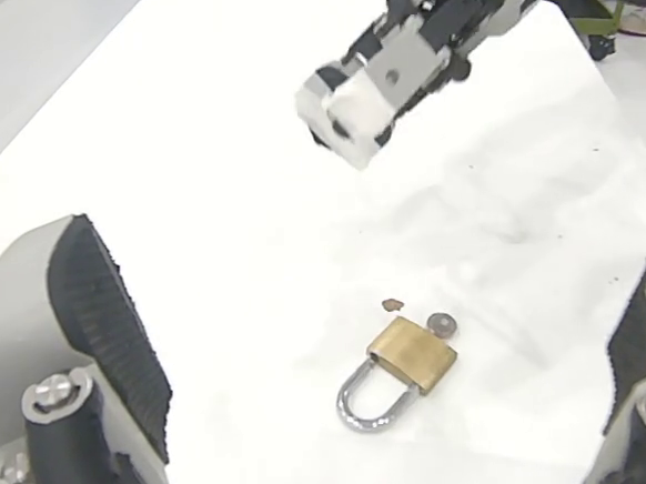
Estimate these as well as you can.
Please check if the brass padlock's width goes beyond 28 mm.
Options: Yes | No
Yes

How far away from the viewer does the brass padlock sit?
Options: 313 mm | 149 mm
313 mm

